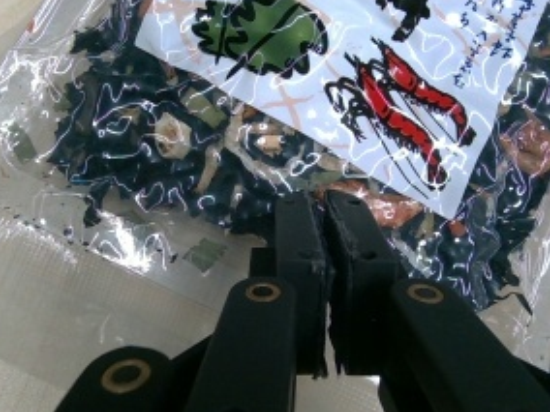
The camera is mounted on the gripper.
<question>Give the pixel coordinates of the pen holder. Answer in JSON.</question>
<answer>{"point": null}</answer>
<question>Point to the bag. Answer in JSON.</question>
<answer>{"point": [161, 132]}</answer>
